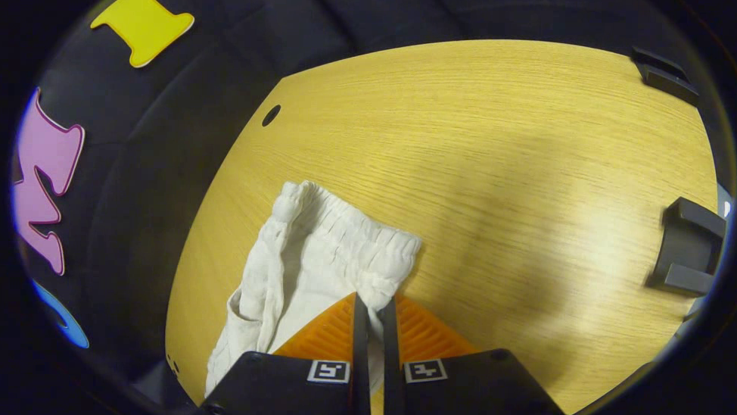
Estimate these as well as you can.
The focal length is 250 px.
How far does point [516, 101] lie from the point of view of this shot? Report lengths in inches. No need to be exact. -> 5 inches
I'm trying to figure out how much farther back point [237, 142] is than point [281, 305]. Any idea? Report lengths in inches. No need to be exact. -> 12 inches
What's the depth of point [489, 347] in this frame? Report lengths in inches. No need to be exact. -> 4 inches
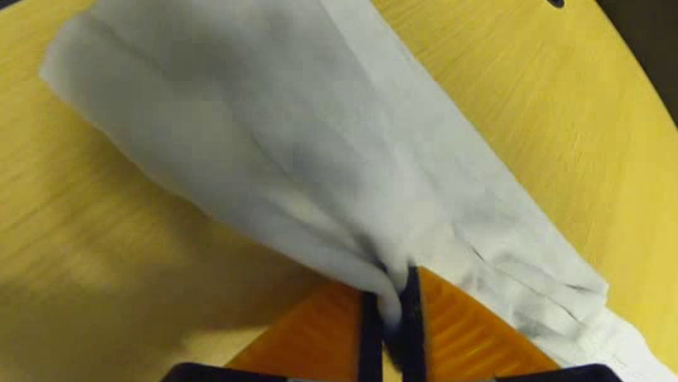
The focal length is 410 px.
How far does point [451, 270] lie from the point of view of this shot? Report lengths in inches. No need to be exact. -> 6 inches
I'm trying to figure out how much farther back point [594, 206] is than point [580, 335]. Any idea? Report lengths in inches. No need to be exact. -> 2 inches
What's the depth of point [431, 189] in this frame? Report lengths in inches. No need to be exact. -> 7 inches
